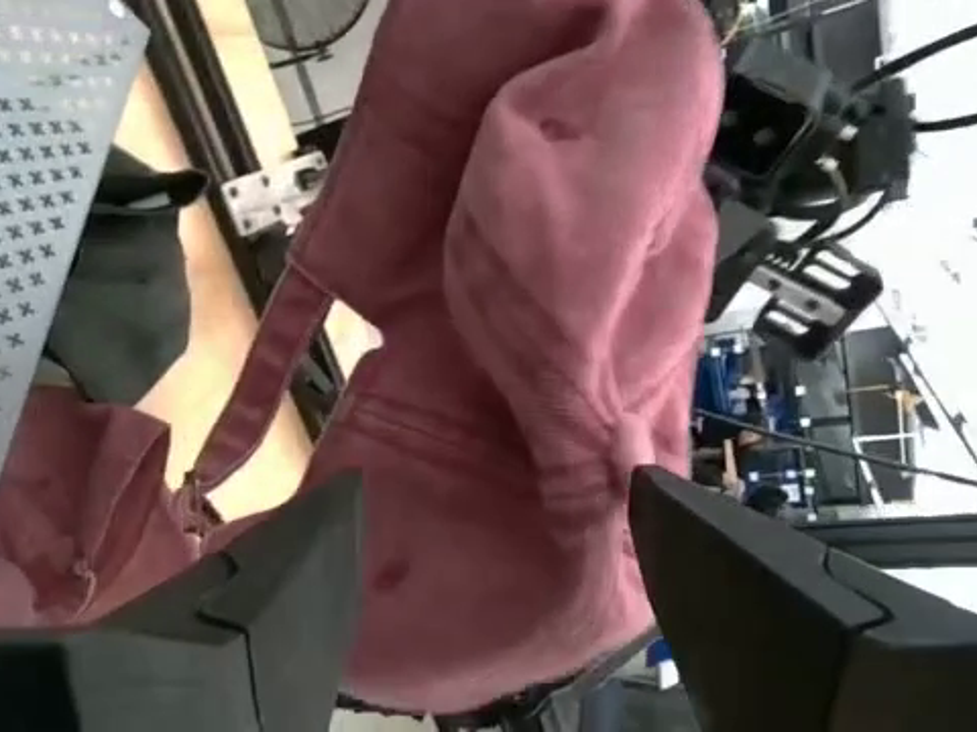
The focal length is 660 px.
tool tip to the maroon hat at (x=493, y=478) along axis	21 millimetres
